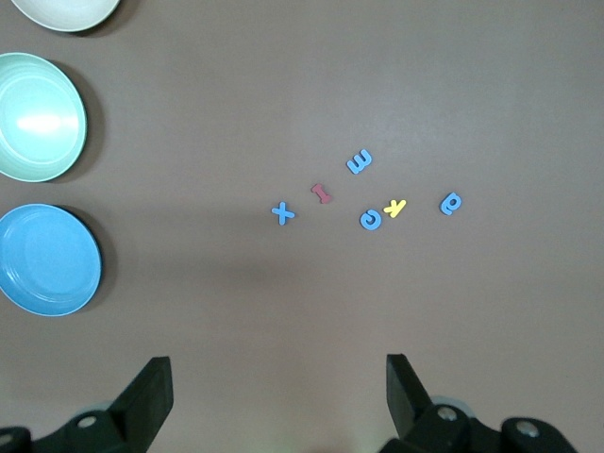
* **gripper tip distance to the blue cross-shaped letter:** 44.6 centimetres
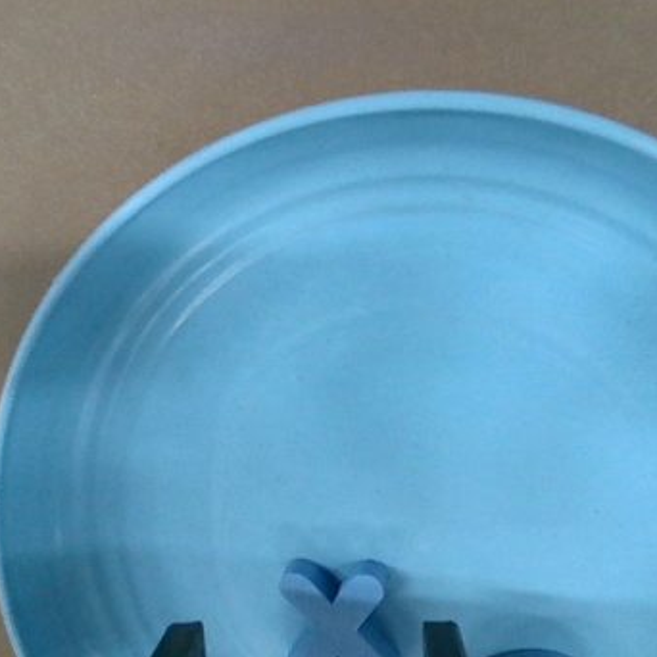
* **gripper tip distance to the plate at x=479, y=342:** 7.9 centimetres
